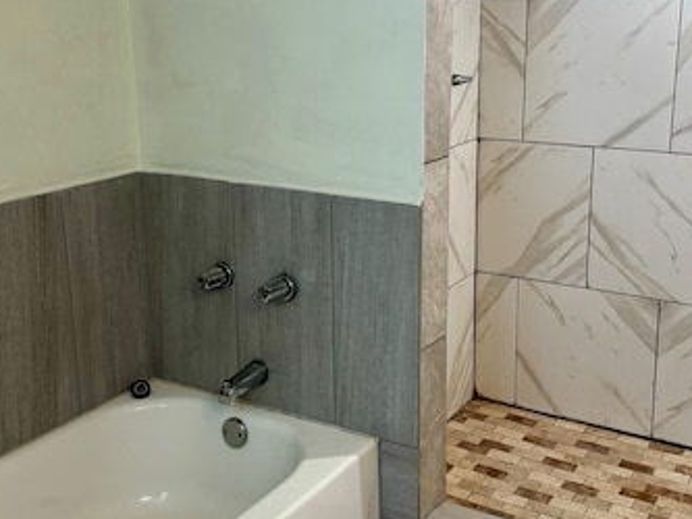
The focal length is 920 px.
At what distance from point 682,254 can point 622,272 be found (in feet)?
0.65

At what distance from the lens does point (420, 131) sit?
2.12m

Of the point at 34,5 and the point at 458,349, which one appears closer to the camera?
the point at 34,5

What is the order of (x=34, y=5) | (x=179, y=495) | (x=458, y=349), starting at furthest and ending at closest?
(x=458, y=349) → (x=179, y=495) → (x=34, y=5)

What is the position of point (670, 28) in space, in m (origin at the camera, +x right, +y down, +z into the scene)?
(0.95, -0.68, 2.62)

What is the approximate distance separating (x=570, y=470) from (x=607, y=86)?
1175 mm

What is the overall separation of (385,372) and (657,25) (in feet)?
4.33

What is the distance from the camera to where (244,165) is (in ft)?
7.88

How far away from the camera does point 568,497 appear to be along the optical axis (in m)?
2.61

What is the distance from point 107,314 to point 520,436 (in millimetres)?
1369

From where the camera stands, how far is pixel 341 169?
7.35ft

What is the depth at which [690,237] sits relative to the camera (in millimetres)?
2738

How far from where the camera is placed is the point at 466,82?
2.78 meters

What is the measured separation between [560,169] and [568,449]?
35.1 inches

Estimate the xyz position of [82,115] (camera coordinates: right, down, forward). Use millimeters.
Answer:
(-680, -374, 2377)

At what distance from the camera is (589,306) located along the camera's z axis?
2970 millimetres

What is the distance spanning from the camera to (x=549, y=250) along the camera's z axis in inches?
118

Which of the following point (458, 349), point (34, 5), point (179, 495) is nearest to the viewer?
point (34, 5)

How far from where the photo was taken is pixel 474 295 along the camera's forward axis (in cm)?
318

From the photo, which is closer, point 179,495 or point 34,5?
point 34,5

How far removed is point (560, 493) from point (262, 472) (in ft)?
2.81

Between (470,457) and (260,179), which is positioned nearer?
(260,179)

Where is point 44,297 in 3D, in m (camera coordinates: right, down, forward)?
(-0.75, 0.09, 2.33)
